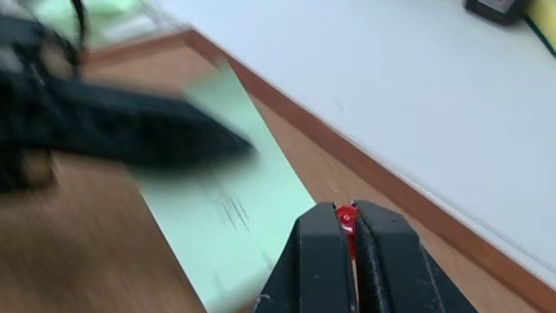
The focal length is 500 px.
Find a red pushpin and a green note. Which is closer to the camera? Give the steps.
Red pushpin: pixel (345, 211), depth ≈ 9.4 cm
Green note: pixel (226, 216), depth ≈ 17.4 cm
Compare the depths: 9.4 < 17.4
Closer: red pushpin
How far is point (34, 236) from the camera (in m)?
0.230
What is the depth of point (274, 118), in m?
0.328
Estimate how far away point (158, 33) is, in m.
0.390
